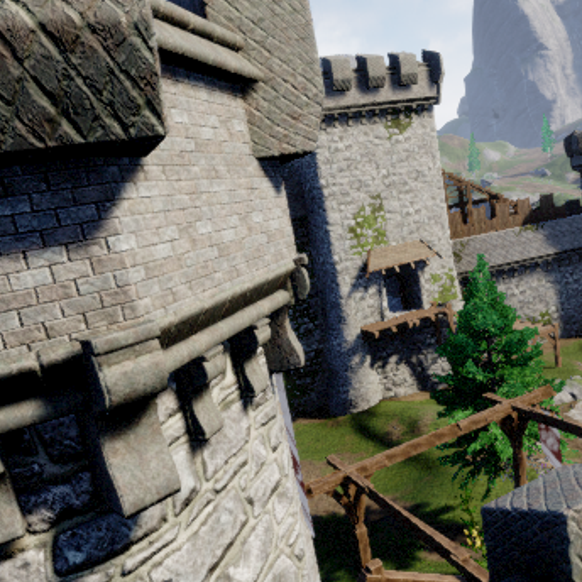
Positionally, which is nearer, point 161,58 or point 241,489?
point 161,58

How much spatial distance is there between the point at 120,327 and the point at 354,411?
34.0 meters

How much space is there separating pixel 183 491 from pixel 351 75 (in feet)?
109

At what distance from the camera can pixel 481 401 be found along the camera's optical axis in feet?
66.1

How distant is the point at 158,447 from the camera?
426cm

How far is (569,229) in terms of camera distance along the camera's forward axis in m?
42.7

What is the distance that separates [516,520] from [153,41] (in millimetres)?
5356

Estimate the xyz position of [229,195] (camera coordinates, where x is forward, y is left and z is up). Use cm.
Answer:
(545, 59, 94)

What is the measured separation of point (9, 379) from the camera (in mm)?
3646

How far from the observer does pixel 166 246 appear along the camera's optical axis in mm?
4425

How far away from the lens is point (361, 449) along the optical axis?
107 ft

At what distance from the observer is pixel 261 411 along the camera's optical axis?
6547 millimetres

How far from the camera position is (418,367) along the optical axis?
3879cm

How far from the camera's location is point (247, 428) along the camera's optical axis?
244 inches

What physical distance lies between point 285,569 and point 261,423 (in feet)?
6.16

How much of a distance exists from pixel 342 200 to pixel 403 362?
12.4 meters

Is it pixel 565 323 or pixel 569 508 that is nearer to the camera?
pixel 569 508

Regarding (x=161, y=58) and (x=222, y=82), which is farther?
(x=222, y=82)

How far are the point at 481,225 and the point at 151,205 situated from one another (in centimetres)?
4165

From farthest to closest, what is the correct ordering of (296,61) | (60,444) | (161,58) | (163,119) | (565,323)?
1. (565,323)
2. (296,61)
3. (161,58)
4. (60,444)
5. (163,119)

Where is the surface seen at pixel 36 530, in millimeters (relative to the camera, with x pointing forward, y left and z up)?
(4246, 1946, -1851)

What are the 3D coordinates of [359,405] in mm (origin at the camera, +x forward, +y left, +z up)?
(36509, -4789, -7839)

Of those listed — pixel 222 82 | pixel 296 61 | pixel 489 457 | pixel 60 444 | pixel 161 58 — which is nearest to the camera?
pixel 60 444
